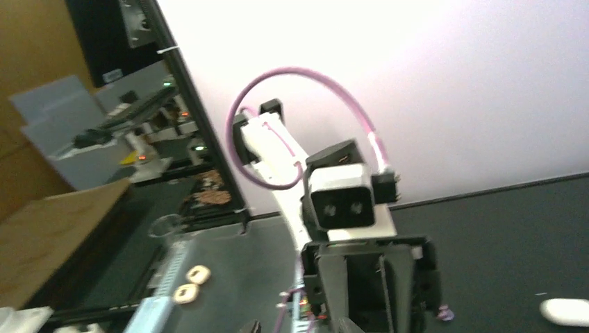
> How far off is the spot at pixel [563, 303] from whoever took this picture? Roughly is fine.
approximately 47 cm
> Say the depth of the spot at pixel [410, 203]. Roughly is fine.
approximately 86 cm
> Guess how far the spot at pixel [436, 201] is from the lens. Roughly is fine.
approximately 78 cm
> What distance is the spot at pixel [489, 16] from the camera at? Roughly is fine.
approximately 60 cm
